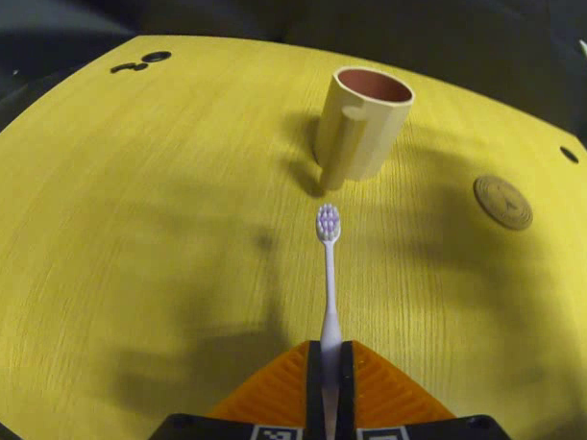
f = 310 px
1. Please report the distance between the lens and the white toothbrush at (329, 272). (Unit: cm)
16.3cm.
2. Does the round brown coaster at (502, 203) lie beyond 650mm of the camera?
No.
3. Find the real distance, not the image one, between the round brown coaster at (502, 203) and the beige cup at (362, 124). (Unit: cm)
24.0cm.
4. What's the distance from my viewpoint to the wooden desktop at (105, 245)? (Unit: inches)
8.6in.
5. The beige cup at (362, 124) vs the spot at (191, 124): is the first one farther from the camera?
No.
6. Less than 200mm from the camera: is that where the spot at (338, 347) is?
Yes.
